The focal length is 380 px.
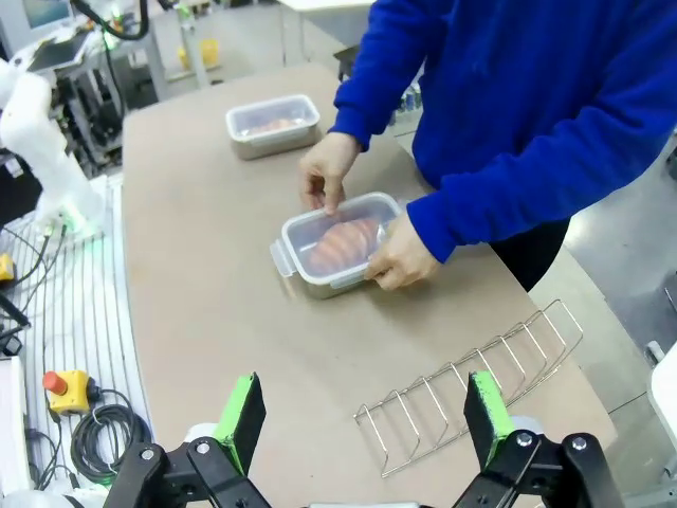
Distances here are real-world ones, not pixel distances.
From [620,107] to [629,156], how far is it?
5.9cm

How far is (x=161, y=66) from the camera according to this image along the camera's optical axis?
1921 mm

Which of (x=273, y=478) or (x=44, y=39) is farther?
(x=44, y=39)

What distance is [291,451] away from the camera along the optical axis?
44.2cm

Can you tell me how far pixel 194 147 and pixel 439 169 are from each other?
1.766 ft

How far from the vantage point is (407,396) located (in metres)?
0.484

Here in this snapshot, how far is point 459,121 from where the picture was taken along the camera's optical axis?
569 mm

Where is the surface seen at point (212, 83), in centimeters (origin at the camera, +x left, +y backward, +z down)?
(99.6, -267.5, -141.3)

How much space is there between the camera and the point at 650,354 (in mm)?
1366

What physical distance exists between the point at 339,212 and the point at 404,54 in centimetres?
27.7

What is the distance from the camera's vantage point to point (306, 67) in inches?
40.46

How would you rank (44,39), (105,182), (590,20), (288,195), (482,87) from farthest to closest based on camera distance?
(44,39) > (105,182) > (288,195) > (482,87) > (590,20)

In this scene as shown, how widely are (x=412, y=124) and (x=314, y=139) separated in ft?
6.078

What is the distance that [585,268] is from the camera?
1692 millimetres

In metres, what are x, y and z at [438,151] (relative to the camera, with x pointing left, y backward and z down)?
(-0.175, -0.642, -0.196)

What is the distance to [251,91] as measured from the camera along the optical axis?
0.947 meters

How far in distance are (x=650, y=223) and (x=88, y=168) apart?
361.2 centimetres

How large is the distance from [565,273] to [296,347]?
5.397 ft

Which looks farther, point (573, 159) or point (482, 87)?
point (482, 87)

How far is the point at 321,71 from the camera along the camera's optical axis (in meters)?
1.011

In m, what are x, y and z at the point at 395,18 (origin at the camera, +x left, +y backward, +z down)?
(-0.088, -0.511, -0.382)

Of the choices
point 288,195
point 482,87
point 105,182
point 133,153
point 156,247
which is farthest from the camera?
point 105,182

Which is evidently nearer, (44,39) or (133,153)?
(133,153)
